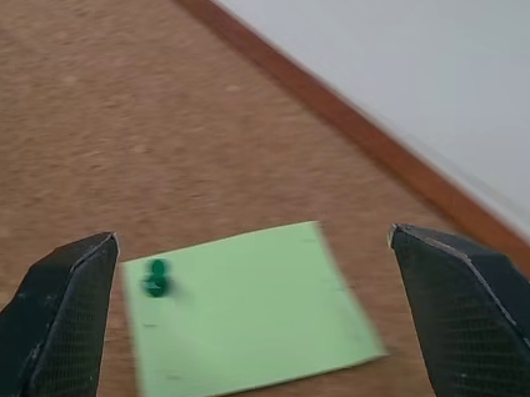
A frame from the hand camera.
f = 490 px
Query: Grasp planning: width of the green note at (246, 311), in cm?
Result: 5.2 centimetres
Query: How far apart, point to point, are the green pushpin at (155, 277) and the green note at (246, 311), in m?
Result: 0.031 metres
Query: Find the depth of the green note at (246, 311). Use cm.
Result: 15.6 centimetres
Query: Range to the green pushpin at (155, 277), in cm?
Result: 15.5 centimetres
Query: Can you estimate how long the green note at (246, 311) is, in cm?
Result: 7.3 centimetres
